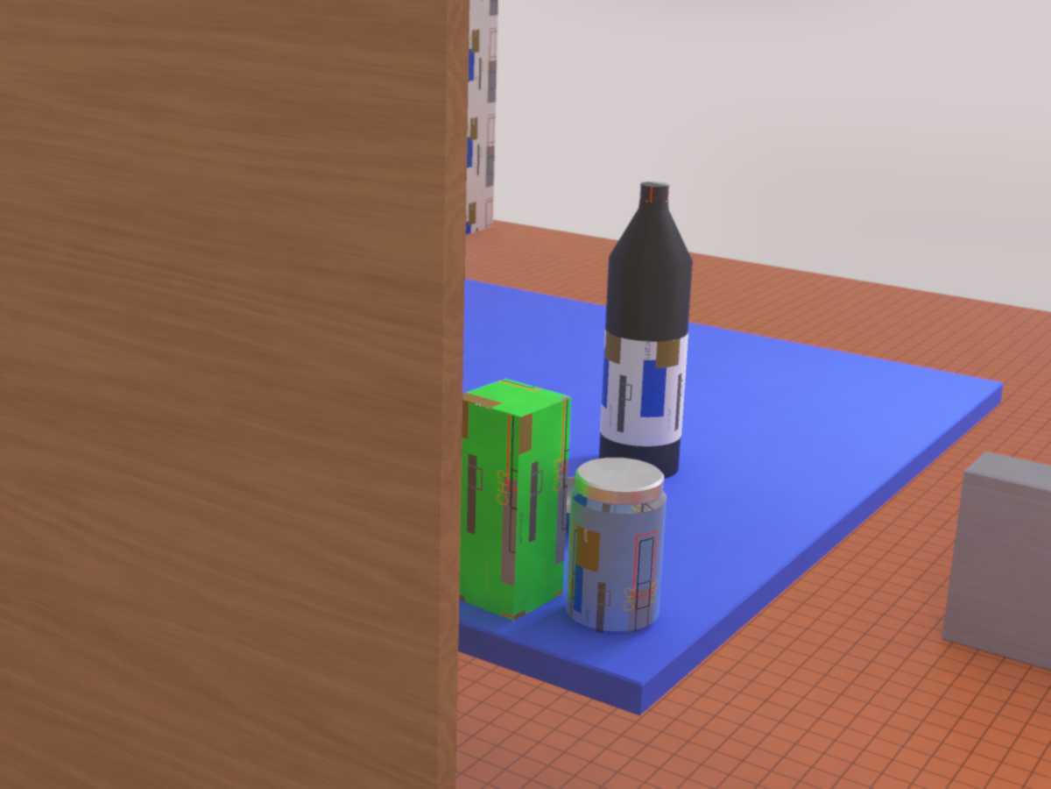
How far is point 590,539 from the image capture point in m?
1.21

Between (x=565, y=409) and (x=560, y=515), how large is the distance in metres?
0.10

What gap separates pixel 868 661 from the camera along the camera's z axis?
9.626 ft

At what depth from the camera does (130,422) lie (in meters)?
0.98

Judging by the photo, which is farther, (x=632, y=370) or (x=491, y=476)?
(x=632, y=370)

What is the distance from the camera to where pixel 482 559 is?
4.126 ft

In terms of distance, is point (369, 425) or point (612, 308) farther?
point (612, 308)

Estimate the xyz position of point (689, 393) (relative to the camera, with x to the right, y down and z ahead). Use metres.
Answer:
(0.208, -0.002, 1.859)

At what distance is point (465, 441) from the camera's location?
1237mm

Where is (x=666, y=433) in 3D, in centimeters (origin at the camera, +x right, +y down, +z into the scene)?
(15.0, 4.1, 155.9)

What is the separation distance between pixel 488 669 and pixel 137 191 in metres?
2.05

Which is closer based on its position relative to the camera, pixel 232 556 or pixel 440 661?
pixel 440 661

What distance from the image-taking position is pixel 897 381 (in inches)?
76.04

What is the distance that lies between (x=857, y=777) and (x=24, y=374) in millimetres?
1894

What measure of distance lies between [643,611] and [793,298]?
15.053 feet

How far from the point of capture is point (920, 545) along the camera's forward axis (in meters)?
3.48

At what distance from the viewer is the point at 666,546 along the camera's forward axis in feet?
4.62
